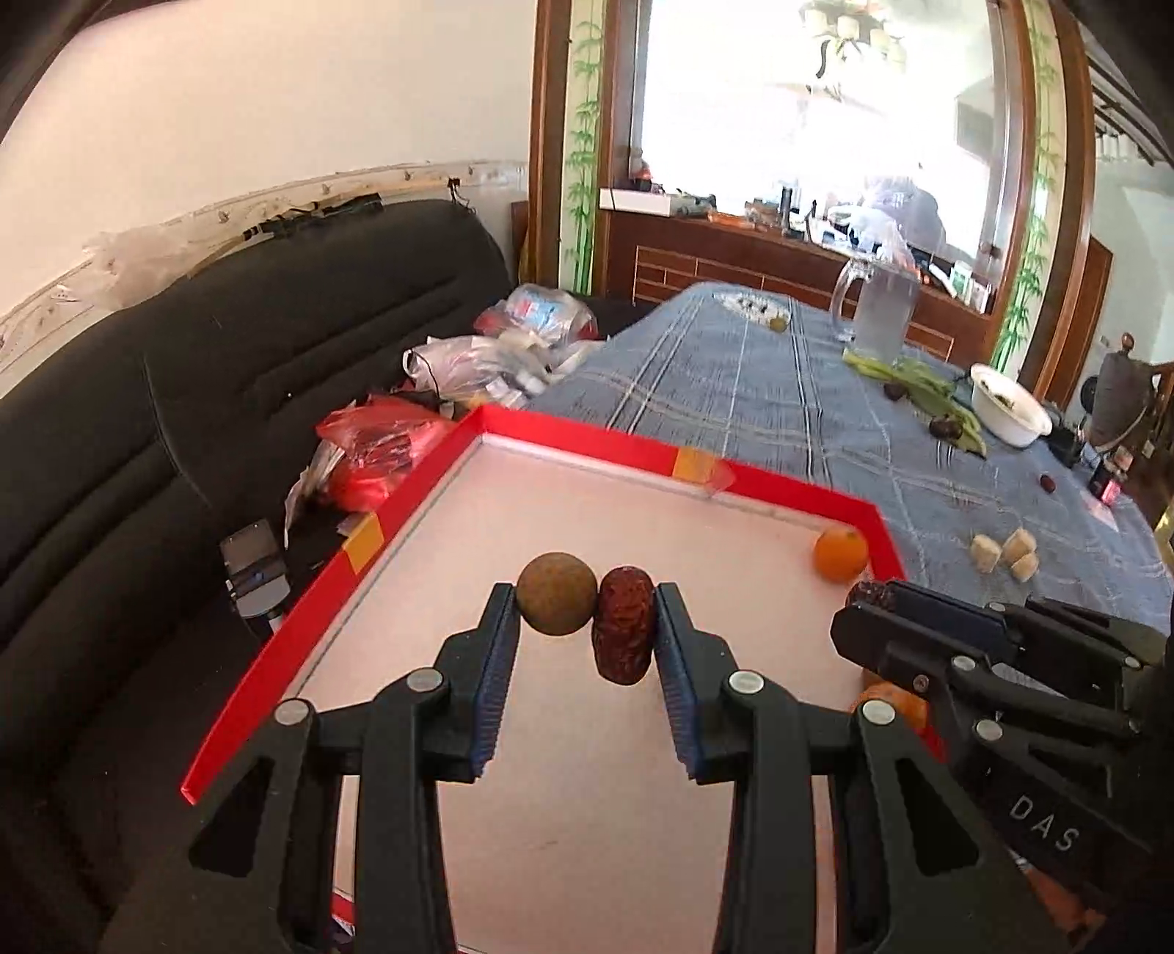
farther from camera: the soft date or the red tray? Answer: The red tray.
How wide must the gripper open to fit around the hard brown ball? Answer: Roughly 0.8 inches.
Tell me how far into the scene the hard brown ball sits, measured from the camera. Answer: Roughly 4.2 inches.
